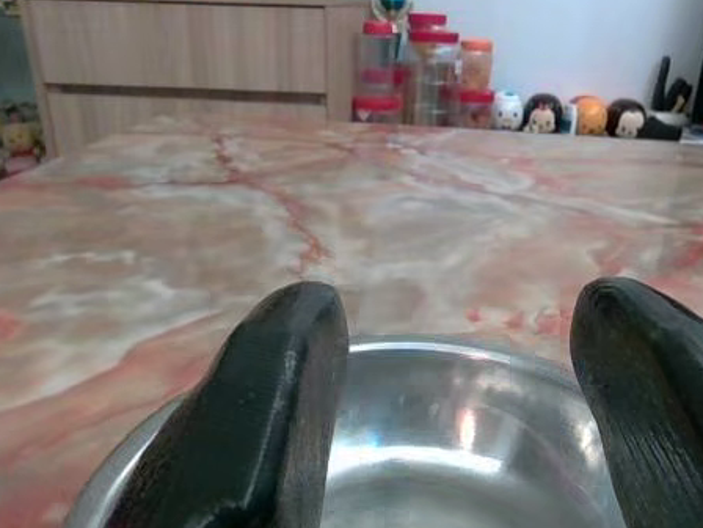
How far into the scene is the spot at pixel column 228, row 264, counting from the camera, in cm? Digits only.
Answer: 43.7
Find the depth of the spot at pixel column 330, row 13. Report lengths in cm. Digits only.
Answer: 114.1
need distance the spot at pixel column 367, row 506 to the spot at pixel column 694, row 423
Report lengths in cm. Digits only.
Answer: 17.7
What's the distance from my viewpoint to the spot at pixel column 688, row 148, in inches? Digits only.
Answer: 32.7
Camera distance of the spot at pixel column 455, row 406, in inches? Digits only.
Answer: 9.4
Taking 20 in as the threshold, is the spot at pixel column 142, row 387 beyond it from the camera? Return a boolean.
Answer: false
